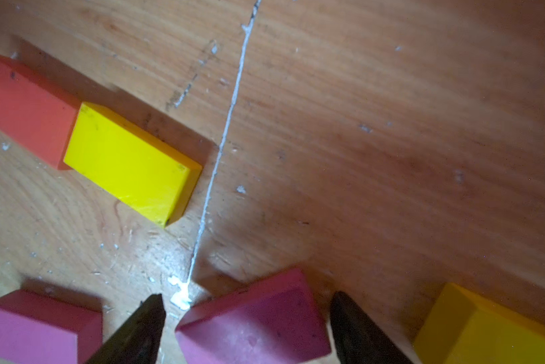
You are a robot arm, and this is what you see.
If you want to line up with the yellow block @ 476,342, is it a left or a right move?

right

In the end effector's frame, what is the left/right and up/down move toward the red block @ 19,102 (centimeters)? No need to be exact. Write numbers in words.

eleven centimetres left / seven centimetres up

